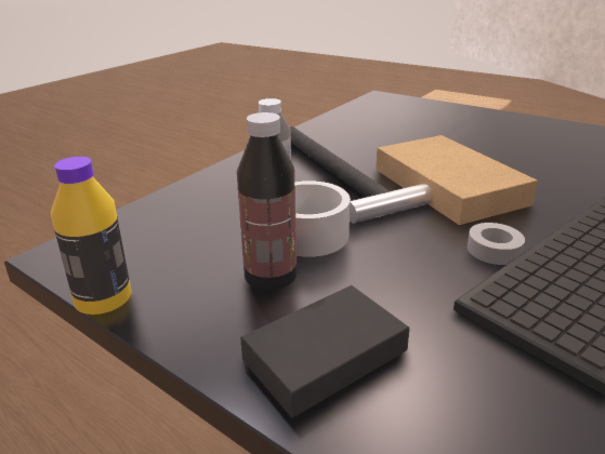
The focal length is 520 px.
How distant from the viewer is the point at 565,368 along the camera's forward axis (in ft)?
1.377

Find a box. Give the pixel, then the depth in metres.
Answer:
(457, 178), 0.653 metres

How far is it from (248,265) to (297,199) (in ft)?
0.461

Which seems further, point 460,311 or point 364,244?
point 364,244

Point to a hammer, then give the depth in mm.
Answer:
(363, 184), 676 mm

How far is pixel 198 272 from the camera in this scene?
0.543 m

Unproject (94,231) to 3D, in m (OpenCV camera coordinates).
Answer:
(-0.183, 0.004, 0.446)

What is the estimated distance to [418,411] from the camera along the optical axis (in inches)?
15.42

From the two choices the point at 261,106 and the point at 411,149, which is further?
the point at 411,149

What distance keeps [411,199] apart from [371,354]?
0.279 metres

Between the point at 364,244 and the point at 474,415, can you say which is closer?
the point at 474,415

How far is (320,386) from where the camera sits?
1.279 ft

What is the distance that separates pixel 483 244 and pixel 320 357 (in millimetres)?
243

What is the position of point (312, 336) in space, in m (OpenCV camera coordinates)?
(0.007, 0.087, 0.421)

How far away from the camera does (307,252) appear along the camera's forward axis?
565 millimetres

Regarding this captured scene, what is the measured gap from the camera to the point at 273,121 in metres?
0.446

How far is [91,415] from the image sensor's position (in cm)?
144.0

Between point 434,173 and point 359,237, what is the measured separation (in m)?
0.146

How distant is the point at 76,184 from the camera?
0.434 metres
